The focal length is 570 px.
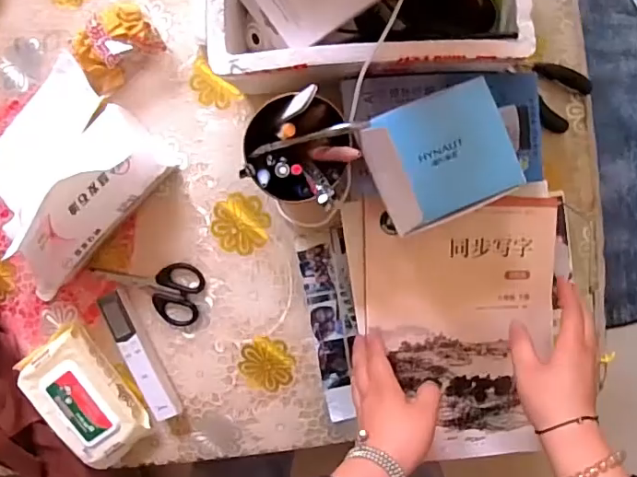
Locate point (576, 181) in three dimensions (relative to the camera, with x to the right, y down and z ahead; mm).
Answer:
(276, -67, 570)

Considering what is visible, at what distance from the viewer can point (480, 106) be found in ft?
1.401

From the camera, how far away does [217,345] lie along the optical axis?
0.609m

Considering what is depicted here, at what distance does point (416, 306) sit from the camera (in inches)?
20.72

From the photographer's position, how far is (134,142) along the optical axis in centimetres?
54.0

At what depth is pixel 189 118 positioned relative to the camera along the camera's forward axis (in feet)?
1.896

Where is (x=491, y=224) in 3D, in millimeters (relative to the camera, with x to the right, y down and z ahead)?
(163, -15, 521)

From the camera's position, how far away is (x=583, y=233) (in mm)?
572

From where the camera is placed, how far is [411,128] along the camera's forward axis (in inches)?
16.93

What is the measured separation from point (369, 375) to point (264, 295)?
0.174 meters

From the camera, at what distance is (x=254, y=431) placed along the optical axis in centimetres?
62.1

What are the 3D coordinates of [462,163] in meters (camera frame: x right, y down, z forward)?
(0.111, -0.060, 0.430)

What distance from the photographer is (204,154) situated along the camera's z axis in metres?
0.580
